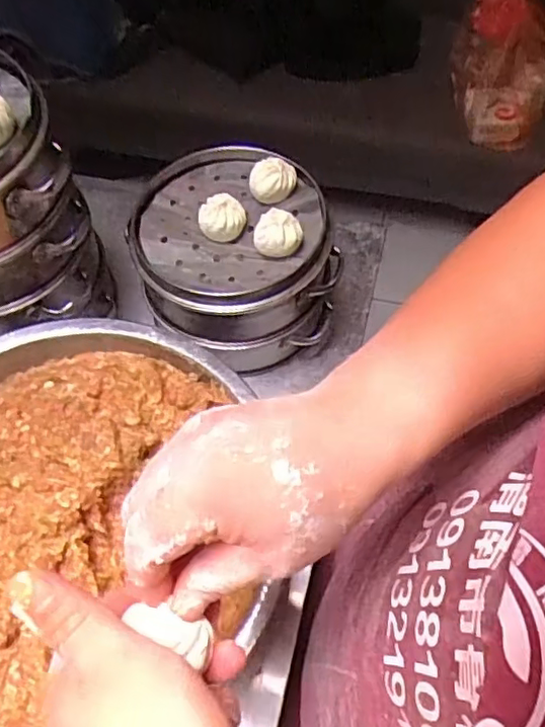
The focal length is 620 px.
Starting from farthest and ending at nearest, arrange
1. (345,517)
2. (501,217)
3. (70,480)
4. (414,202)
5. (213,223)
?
(414,202), (213,223), (70,480), (501,217), (345,517)

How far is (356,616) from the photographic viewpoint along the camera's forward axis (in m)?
0.372

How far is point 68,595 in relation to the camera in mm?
232

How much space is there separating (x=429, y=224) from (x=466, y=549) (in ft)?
5.168

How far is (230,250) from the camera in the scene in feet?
1.934

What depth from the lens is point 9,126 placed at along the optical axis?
489 mm

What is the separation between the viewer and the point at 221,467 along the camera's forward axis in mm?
233

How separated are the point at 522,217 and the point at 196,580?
0.786 feet

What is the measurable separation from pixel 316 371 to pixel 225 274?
0.505 ft

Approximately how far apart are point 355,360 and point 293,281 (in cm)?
29.1

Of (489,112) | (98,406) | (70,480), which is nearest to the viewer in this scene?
(70,480)

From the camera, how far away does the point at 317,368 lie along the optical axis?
0.668 m

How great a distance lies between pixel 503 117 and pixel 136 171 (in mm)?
1061

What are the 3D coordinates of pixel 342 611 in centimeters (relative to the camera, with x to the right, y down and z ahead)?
(4.6, 16.1, 39.7)

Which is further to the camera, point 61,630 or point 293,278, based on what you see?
point 293,278

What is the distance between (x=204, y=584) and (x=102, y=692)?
60 mm

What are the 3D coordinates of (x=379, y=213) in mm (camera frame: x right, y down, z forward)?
(294, -414, 1739)

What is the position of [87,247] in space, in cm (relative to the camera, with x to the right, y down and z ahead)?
(-18.4, -11.5, 61.5)

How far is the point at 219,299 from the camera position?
0.554 m

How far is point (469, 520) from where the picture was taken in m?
0.303

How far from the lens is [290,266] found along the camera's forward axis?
0.584 meters

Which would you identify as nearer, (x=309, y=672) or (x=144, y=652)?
(x=144, y=652)
